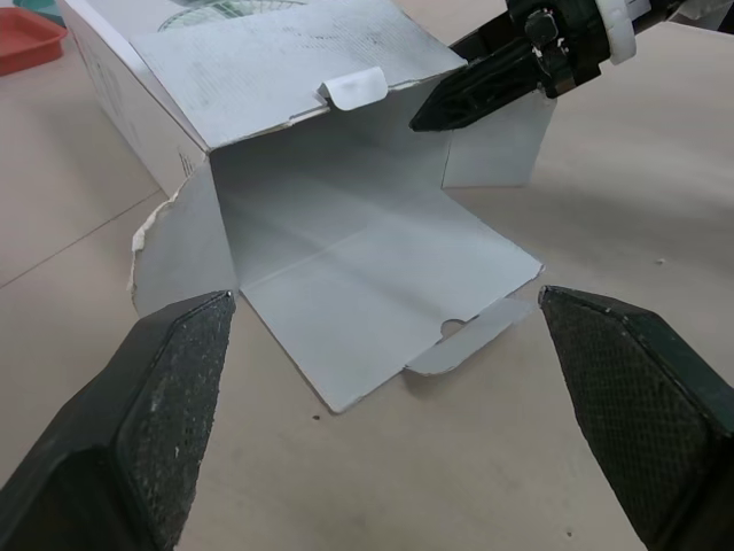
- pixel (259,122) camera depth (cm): 17.9
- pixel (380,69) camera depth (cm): 20.7
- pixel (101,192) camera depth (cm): 27.7
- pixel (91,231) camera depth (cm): 25.4
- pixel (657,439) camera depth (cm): 6.5
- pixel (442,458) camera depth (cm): 17.4
